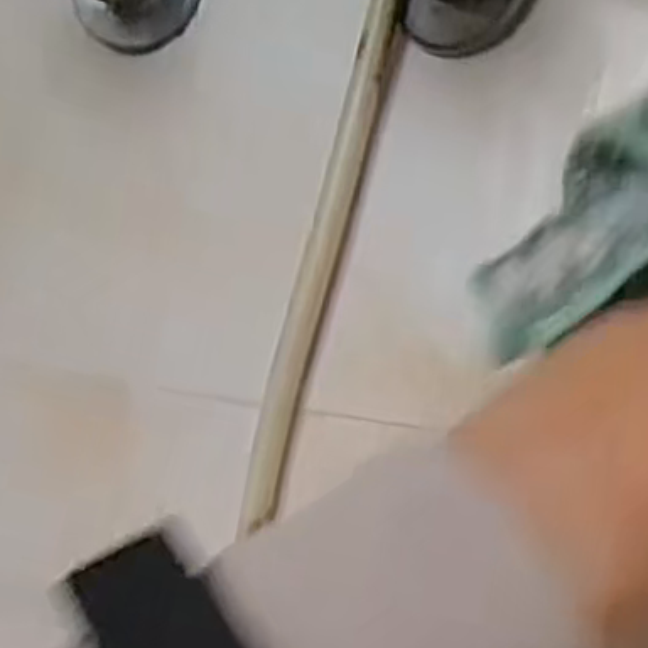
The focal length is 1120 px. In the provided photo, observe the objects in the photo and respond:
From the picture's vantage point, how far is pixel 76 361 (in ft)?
1.289

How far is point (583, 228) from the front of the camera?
245 millimetres

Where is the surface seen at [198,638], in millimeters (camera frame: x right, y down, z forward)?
(-20, 49, 176)

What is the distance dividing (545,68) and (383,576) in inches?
6.66

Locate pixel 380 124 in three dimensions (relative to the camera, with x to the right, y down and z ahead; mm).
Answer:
(16, -58, 322)

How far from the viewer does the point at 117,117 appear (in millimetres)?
395

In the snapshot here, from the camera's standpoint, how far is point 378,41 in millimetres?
316

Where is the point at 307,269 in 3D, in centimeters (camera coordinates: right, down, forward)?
(-0.5, -1.6, 32.4)

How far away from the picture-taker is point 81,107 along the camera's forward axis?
0.398 metres

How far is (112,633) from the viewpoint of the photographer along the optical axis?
0.579 feet

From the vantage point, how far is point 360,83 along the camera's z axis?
0.317 m

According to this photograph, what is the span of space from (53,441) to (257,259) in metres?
0.096

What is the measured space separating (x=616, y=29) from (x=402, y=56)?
63mm

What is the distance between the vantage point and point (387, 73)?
31.9cm

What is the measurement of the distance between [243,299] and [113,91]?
0.089 metres

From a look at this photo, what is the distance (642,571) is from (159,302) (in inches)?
9.45

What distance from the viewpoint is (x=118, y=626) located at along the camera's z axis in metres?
0.178
